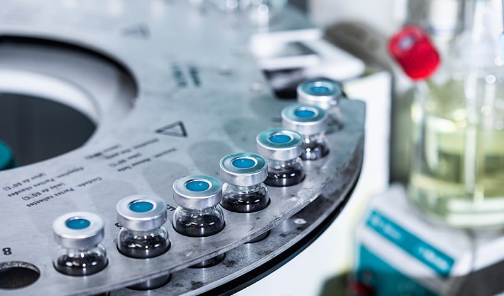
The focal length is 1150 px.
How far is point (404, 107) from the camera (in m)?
0.850
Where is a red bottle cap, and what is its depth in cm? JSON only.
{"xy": [414, 52], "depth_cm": 72.8}
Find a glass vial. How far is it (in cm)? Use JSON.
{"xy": [143, 232], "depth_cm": 48.2}
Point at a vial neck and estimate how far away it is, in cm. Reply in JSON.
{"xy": [244, 188], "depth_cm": 51.3}
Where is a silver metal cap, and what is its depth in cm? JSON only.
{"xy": [79, 230], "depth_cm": 46.7}
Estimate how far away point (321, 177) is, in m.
0.535
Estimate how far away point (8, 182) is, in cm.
54.1
